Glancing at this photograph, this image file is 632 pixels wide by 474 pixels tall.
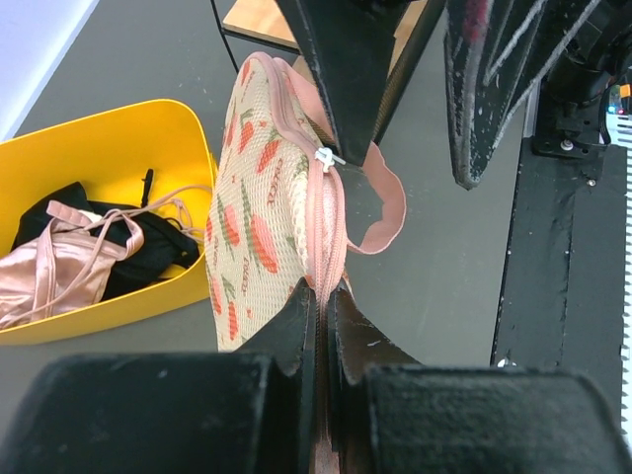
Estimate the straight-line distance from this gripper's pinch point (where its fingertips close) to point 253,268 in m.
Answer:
0.053

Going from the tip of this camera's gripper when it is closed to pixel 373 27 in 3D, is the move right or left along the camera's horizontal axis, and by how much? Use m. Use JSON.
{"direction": "right", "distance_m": 0.021}

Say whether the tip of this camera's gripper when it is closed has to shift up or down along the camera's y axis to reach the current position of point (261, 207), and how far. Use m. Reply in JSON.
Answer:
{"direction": "up", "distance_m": 0.033}

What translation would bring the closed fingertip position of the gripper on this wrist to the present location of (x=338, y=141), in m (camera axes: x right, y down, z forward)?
(0.007, -0.061, 0.019)

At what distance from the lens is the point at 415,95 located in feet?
1.675

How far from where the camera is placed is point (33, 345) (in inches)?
17.83

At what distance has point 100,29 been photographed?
0.638m

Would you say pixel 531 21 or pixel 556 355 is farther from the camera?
pixel 556 355

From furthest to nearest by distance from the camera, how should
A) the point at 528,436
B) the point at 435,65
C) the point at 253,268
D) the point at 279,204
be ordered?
1. the point at 435,65
2. the point at 253,268
3. the point at 279,204
4. the point at 528,436

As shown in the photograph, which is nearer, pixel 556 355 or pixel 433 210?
pixel 556 355

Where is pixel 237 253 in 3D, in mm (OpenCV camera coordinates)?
(-46, 9, 211)

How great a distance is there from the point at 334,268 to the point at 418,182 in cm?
36.9

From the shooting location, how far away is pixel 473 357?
38.9cm

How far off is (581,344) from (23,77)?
2.748 feet

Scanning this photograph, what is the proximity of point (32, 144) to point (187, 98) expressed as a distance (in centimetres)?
21.1

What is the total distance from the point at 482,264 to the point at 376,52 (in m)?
0.315

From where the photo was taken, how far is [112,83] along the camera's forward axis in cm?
58.9

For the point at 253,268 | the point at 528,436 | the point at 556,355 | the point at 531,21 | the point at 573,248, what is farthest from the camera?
the point at 573,248

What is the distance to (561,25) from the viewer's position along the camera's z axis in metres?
0.128

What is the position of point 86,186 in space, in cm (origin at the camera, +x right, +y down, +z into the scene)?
(-30.3, -6.6, 49.3)

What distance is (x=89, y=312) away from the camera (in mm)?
346

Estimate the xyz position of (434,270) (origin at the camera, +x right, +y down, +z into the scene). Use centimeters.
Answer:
(12.6, 3.6, 42.5)

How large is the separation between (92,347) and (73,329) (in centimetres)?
5.6

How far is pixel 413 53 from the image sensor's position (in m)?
0.501

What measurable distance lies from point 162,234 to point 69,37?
1.477 feet

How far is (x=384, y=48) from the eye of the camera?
172 millimetres

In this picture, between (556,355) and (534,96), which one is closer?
(556,355)
